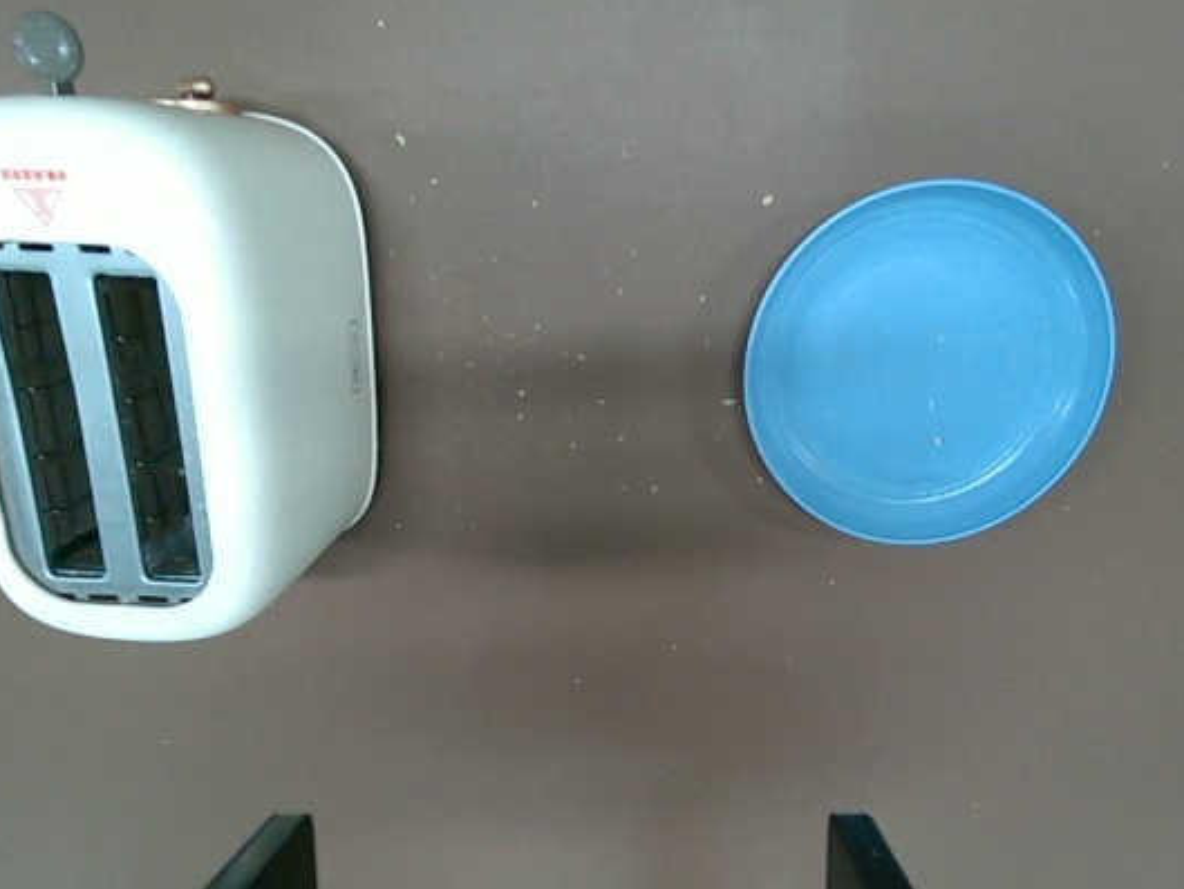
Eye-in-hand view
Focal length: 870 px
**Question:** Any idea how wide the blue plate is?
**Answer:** ~19.8 cm

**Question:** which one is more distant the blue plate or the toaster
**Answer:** the blue plate

